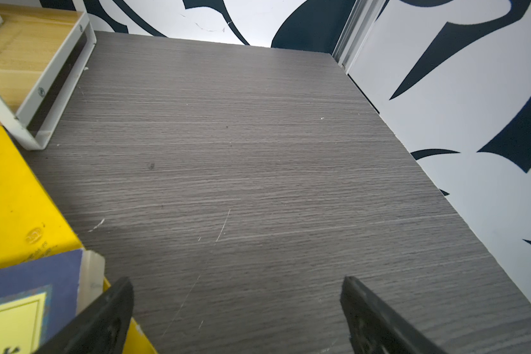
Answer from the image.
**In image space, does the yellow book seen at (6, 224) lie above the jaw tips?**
Yes

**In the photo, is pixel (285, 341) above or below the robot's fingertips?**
Below

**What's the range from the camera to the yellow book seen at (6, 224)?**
13.2 cm

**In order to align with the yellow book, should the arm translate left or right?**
Left

